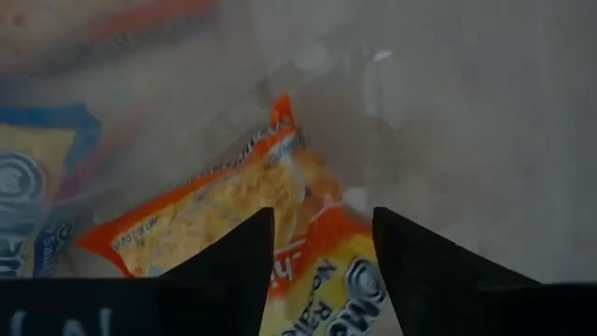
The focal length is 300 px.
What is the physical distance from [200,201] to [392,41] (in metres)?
0.122

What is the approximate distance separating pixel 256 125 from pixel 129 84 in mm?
66

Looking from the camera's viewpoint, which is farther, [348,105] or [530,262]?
[530,262]

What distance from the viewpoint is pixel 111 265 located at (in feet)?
0.551

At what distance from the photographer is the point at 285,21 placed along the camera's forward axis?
147mm

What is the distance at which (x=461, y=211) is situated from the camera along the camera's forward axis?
0.173 metres

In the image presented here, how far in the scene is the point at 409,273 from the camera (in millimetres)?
78

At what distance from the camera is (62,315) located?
0.113ft

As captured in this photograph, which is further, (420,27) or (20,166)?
(420,27)

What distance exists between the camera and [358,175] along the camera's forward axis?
166 millimetres

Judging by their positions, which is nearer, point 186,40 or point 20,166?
point 20,166

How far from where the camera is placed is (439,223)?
0.174 m

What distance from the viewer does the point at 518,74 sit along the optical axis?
0.157 m

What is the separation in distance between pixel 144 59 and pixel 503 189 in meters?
0.205

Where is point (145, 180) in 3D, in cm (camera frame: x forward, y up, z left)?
(16.2, -0.5, 8.4)

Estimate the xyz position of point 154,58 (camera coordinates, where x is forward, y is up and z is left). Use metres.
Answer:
(0.148, 0.056, 0.072)
